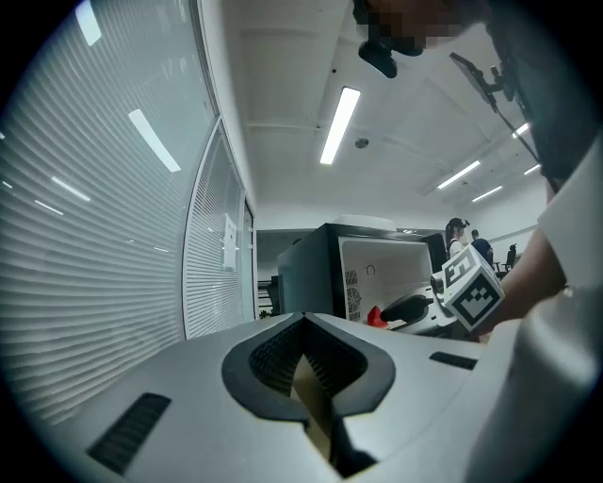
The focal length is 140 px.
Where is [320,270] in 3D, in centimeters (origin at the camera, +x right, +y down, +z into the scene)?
(3.4, 4.5, 23.3)

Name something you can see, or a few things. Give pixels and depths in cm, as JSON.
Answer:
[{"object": "fridge", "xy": [372, 269], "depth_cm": 52.5}]

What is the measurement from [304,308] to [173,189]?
733mm

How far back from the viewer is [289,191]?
3.016 m

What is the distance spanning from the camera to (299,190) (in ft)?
10.028

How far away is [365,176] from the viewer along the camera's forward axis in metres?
3.051

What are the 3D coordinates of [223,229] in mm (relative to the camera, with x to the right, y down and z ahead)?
(-665, -120, 1145)

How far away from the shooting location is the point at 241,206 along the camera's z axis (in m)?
1.746

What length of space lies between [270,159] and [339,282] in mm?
2923

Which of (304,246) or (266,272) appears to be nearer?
(304,246)

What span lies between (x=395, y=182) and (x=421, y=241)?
3868 mm

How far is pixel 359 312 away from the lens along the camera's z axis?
459 millimetres

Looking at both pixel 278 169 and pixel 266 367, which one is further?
pixel 278 169

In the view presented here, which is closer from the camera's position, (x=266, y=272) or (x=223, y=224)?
(x=223, y=224)

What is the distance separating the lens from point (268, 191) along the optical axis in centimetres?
294.3

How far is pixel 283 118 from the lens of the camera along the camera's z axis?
1767 millimetres

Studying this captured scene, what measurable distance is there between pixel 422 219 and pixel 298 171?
3744 millimetres

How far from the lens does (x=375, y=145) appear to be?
7.348ft
